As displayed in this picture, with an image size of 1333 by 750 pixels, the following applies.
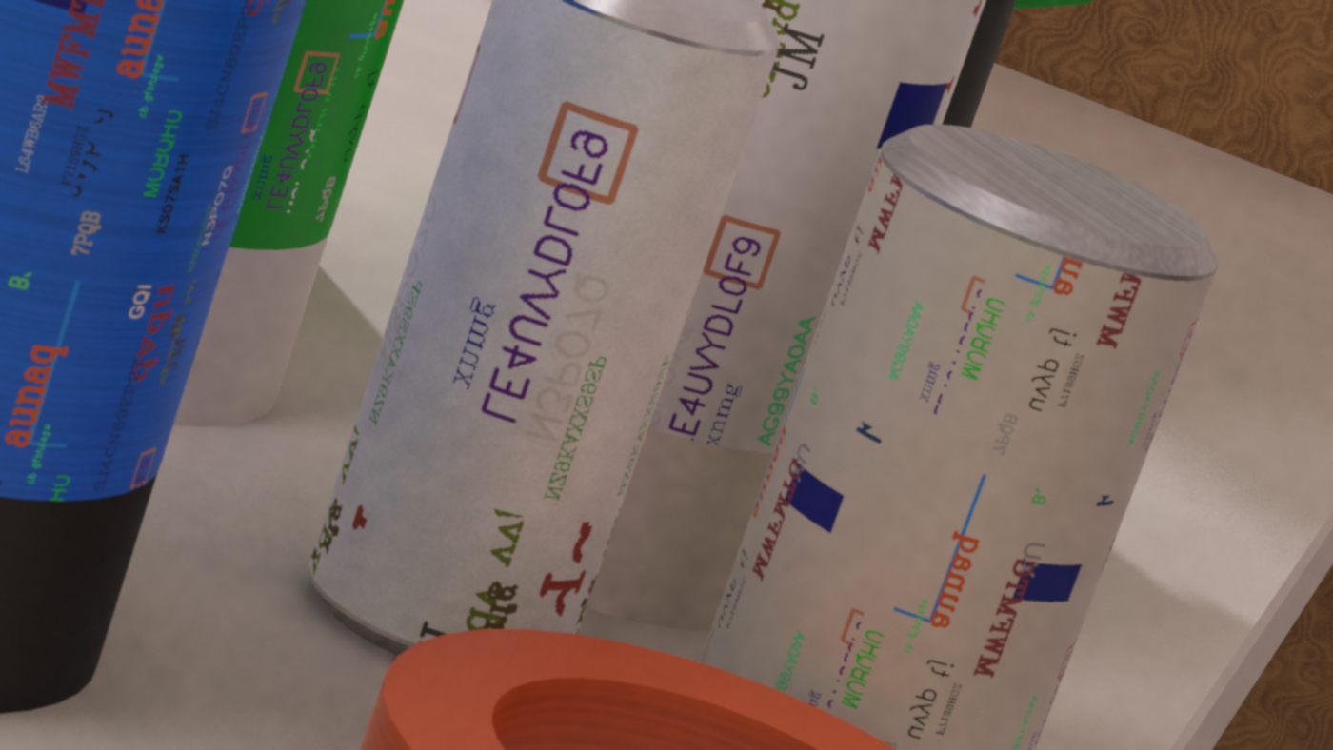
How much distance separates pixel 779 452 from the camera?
85.5 cm

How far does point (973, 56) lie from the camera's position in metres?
1.098

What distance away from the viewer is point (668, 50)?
2.687 feet

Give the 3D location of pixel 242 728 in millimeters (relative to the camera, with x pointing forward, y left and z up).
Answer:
(799, 74, -62)

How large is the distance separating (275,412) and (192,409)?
0.032 meters

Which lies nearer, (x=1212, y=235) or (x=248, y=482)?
(x=248, y=482)

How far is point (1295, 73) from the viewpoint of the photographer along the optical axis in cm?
155.1

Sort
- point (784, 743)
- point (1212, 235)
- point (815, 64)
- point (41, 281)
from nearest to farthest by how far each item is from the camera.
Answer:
1. point (41, 281)
2. point (784, 743)
3. point (815, 64)
4. point (1212, 235)

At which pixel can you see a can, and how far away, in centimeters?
(963,441), 82.4 centimeters

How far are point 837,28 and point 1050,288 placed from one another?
0.301 ft

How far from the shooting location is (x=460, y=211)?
2.747 ft

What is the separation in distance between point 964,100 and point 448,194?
290mm

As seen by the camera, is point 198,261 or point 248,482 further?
point 248,482

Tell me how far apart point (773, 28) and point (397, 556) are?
0.121 meters

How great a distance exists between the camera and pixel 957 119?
1.107 m

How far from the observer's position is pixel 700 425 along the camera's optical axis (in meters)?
0.906

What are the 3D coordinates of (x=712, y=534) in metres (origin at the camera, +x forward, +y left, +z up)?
(0.917, -0.009, -0.032)

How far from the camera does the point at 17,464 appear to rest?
29.55 inches
